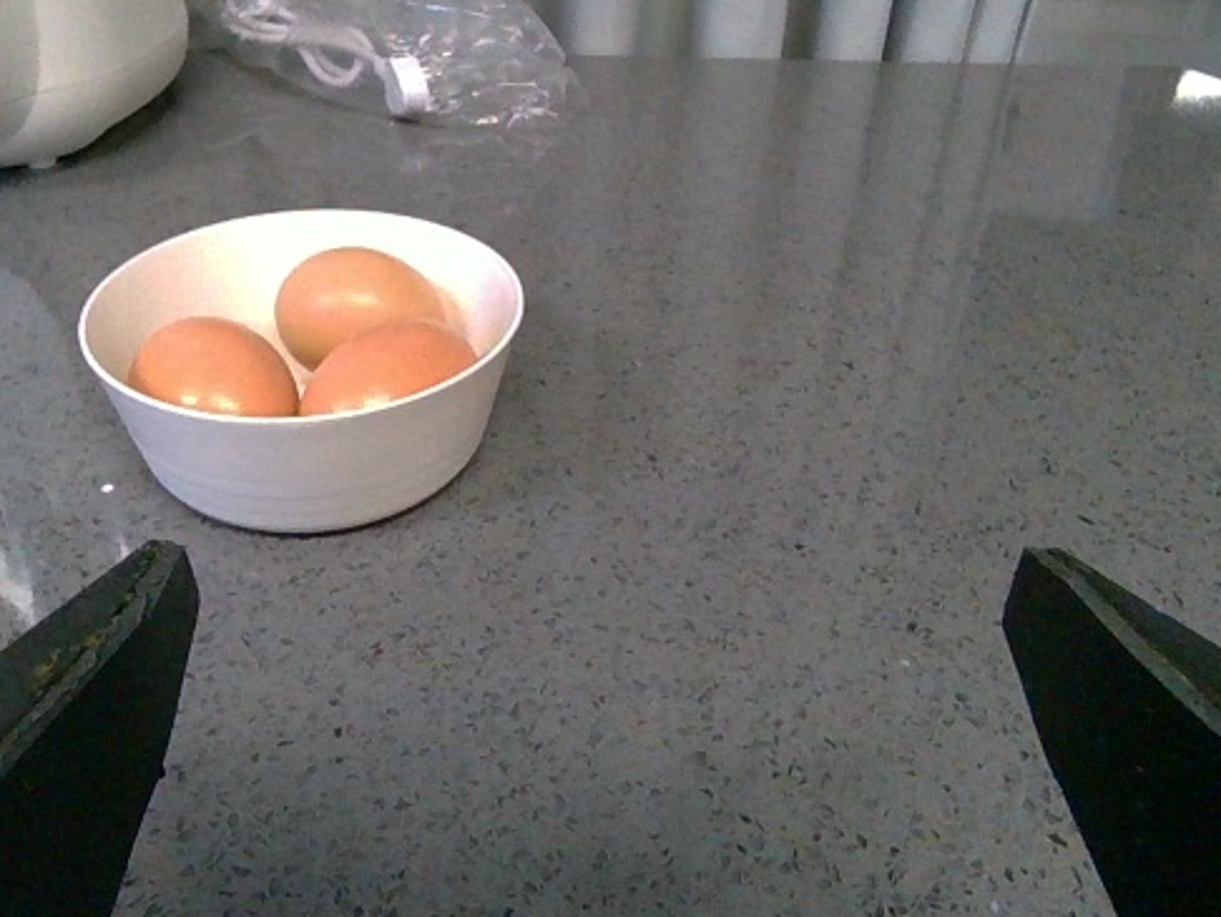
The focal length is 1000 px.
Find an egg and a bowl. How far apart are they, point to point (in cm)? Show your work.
Egg: at (207, 363), depth: about 25.3 cm
Bowl: at (345, 468), depth: about 23.8 cm
Offset in the image plane: about 4.5 cm
Depth offset = 25.3 - 23.8 = 1.5 cm
Total distance = sqrt(offset in the image plane^2 + depth offset^2) = sqrt(4.5^2 + 1.5^2) = 4.7 cm
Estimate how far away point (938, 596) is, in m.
0.245
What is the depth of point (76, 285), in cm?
37.9
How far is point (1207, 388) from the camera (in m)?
0.330
